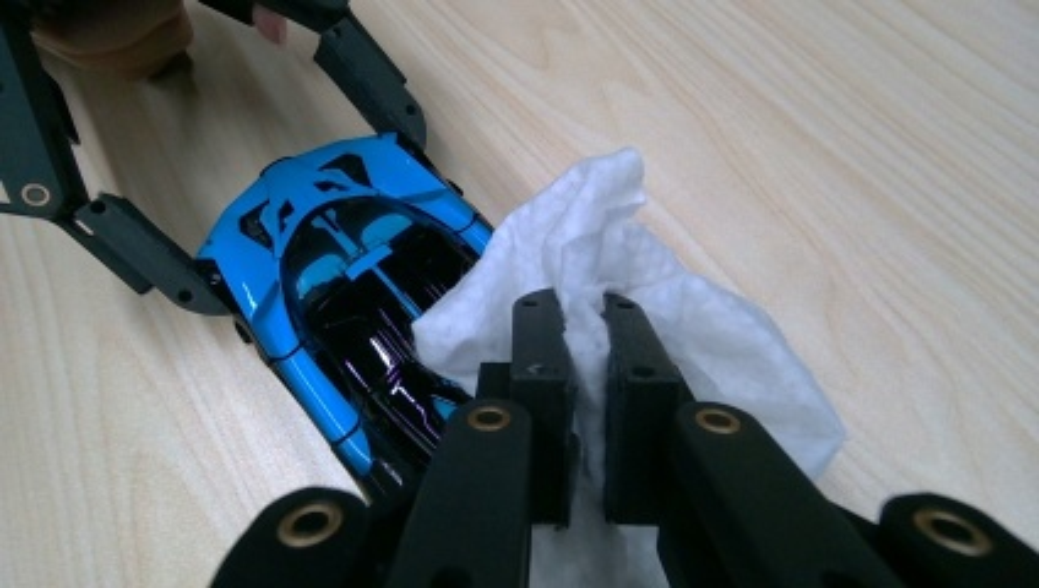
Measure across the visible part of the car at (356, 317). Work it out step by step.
Actual size ≈ 6.3 cm
Endpoints: (280, 376), (484, 219)
Apparent size = √((484 - 280)² + (376 - 219)²) = 257 px
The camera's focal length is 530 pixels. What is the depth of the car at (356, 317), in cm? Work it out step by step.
Depth = focal length · actual size / apparent size = 530 · 6.3 / 257 = 13.0 cm
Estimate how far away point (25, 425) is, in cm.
14.3
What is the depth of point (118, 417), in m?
0.14
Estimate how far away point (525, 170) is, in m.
0.18
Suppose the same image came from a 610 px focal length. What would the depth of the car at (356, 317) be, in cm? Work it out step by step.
Depth = focal length · actual size / apparent size = 610 · 6.3 / 257 = 15.0 cm
